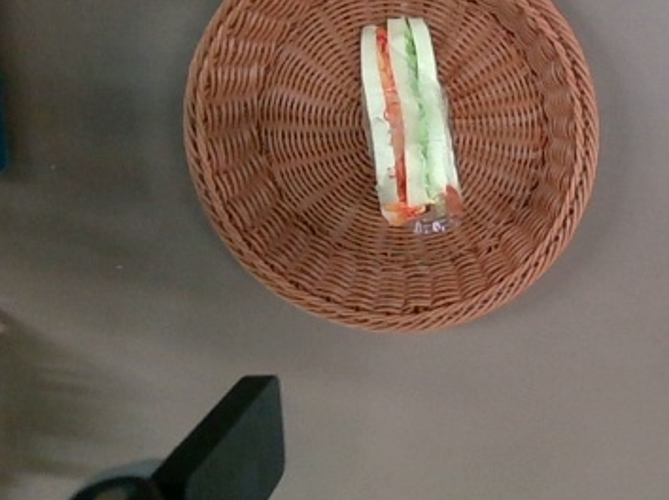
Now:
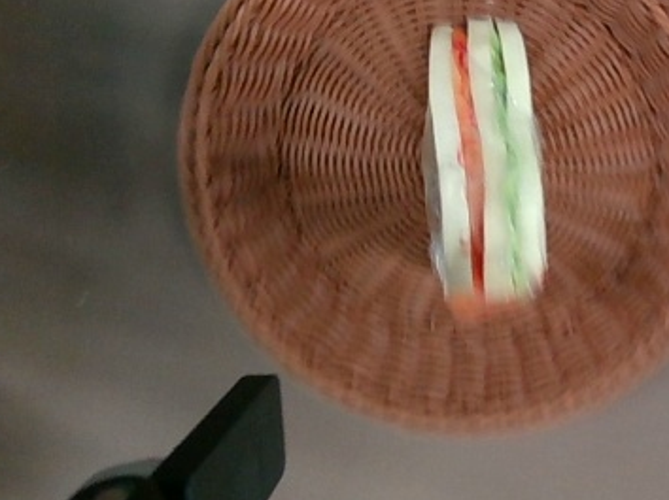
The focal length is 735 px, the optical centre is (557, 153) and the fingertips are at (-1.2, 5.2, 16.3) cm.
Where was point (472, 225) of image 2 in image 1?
[396, 160]
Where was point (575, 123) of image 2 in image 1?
[476, 89]
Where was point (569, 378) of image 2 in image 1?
[492, 280]
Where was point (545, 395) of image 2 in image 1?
[475, 294]
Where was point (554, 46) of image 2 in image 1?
[455, 33]
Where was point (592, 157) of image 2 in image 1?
[492, 113]
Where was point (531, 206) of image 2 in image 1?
[438, 142]
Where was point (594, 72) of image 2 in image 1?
[487, 50]
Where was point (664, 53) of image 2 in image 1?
[531, 29]
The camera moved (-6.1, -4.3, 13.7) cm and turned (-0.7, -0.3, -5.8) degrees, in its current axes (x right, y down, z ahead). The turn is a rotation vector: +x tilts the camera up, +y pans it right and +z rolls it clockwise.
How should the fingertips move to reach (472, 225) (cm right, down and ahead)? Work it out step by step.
Match in image 1: (396, 160)
Lens distortion: small
Without the rotation = (396, 160) rotated by (0.7, 0.3, 5.8) degrees = (401, 135)
Disparity in y = 135 - 225 = -90 px
Pixels from centre = 135 - 153 = -18 px
Depth = (focal length × move down - pixels from centre × move ahead) / disparity = (735 × (-4.3) - (-18) × 13.7) / (-90) = (-3160.5 - (-246.6)) / (-90) = -2913.9 / (-90) = 32.4 cm
Right of the camera = (x - centre x) × depth / focal length = (472 - 557) × 32.4 / 735 = -3.7 cm
Down from the camera = (y - centre y) × depth / focal length = (225 - 153) × 32.4 / 735 = 3.2 cm
Offset = (right, down, depth) - fingertips = (-3.7, 3.2, 32.4) - (-1.2, 5.2, 16.3) = (-2.5, -2.0, 16.1) cm
Between the fingers? no
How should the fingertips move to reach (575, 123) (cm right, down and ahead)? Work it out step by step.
Match in image 1: (476, 89)
Lens distortion: small
Without the rotation = (476, 89) rotated by (0.7, 0.3, 5.8) degrees = (487, 72)
Disparity in x = 487 - 575 = -88 px
Pixels from centre = 487 - 557 = -70 px
Depth = (focal length × move right - pixels from centre × move ahead) / disparity = (735 × (-6.1) - (-70) × 13.7) / (-88) = (-4483.5 - (-959)) / (-88) = -3524.5 / (-88) = 40.1 cm
Right of the camera = (x - centre x) × depth / focal length = (575 - 557) × 40.1 / 735 = 1.0 cm
Down from the camera = (y - centre y) × depth / focal length = (123 - 153) × 40.1 / 735 = -1.6 cm
Offset = (right, down, depth) - fingertips = (1.0, -1.6, 40.1) - (-1.2, 5.2, 16.3) = (2.2, -6.8, 23.8) cm
Between the fingers? no
